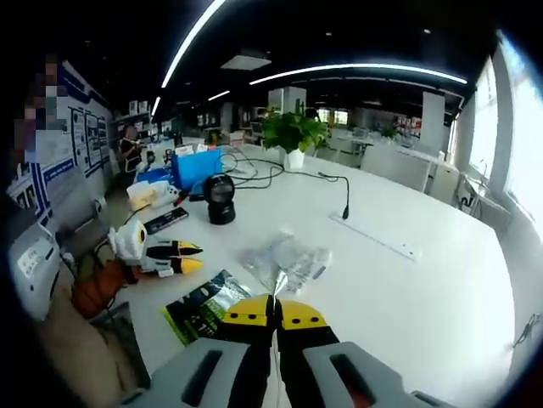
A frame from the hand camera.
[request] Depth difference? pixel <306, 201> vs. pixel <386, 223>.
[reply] Roughly 5.2 inches.
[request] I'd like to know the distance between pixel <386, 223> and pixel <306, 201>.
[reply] Roughly 11.2 inches.
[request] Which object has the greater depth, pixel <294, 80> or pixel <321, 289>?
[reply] Pixel <294, 80>.
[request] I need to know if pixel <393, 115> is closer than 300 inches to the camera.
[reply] Yes.
